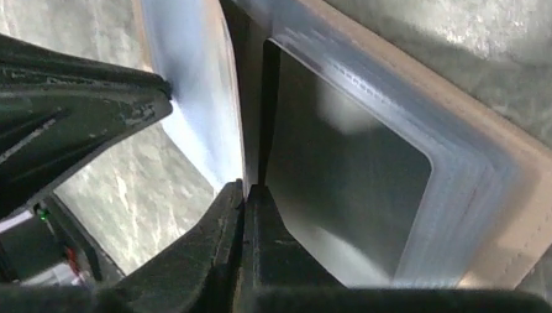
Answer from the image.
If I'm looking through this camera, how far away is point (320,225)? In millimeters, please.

Roughly 163 millimeters.

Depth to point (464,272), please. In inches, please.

Around 5.1 inches.

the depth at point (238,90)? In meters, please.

About 0.165 meters from the camera.

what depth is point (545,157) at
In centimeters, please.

The depth is 10.2 centimeters.

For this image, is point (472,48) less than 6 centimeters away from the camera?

no

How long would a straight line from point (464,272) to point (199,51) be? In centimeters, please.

Straight line: 10.6 centimeters.

